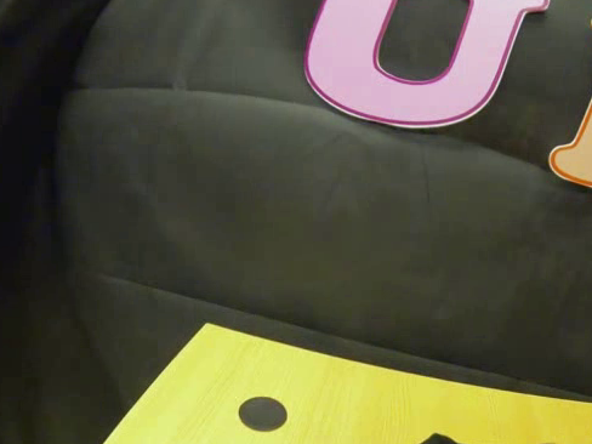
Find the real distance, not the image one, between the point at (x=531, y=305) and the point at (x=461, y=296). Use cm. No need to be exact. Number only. 10
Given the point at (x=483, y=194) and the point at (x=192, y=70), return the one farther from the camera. point at (x=192, y=70)
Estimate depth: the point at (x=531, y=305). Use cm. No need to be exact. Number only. 44
